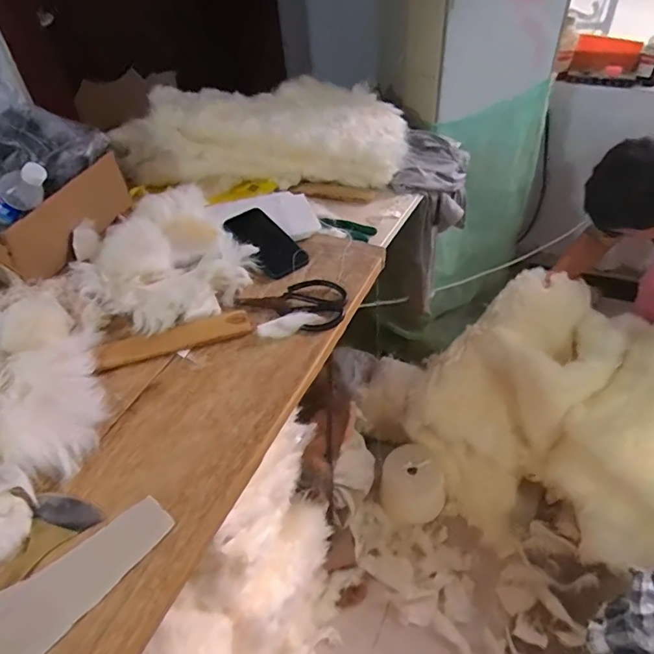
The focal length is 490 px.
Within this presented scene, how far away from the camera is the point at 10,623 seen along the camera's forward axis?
45.5 centimetres

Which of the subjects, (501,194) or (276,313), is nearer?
(276,313)

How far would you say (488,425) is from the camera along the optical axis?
1439 mm

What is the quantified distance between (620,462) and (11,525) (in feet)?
4.142

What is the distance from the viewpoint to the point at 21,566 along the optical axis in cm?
49.8

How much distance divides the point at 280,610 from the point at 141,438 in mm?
582

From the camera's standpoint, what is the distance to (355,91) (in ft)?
3.980

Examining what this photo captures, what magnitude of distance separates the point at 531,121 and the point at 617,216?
57.5 cm

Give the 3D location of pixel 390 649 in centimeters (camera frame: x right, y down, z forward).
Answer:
(15.8, 79.6, 120.4)

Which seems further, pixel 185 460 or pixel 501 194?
pixel 501 194

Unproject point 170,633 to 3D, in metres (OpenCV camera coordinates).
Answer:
(-0.261, 0.513, 0.816)

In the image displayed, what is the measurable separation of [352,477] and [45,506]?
2.783 feet

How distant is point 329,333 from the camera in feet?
2.354

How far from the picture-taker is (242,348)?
70.1cm

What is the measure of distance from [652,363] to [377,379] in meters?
0.785

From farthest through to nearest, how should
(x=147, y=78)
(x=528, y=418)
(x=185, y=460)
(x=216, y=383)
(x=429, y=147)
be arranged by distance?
(x=147, y=78) > (x=528, y=418) > (x=429, y=147) > (x=216, y=383) > (x=185, y=460)

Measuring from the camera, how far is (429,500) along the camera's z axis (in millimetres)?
1379

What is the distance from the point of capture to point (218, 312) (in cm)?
75.0

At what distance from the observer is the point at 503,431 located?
1.435 m

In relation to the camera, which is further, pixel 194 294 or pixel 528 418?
pixel 528 418

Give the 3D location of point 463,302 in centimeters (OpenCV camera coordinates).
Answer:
(52.1, -9.3, 185.8)

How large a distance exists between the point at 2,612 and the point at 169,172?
3.126 feet

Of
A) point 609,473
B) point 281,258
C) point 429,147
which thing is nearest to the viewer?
point 281,258
